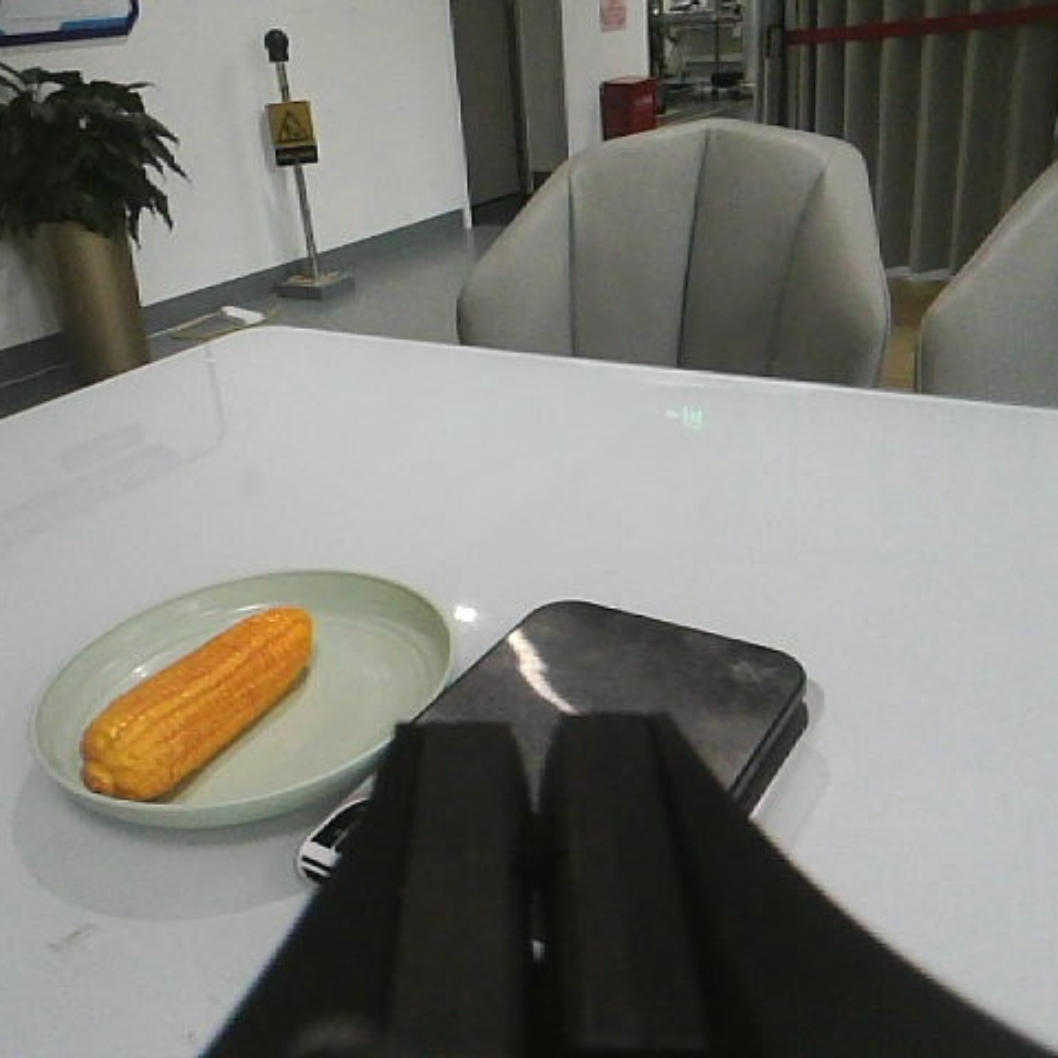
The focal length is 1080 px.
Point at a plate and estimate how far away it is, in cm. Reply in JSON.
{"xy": [380, 660], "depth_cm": 55.6}
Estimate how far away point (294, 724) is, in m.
0.512
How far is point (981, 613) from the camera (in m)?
0.565
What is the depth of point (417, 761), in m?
0.102
